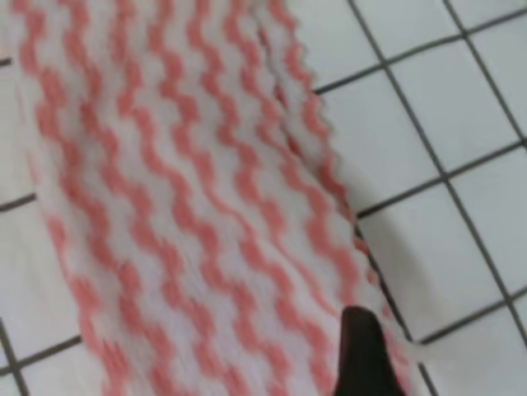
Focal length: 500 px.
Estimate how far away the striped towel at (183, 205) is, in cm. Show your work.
Physical size ≈ 10.4 cm
Opposite edges: (55, 248), (336, 156)
Size in the image = √((336 − 55)² + (248 − 156)²) = 296 px
Distance = focal length × physical size / size in the image = 500 × 10.4 / 296 = 17.6 cm
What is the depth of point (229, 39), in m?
0.186
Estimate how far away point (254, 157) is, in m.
0.179
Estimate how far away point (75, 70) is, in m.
0.174
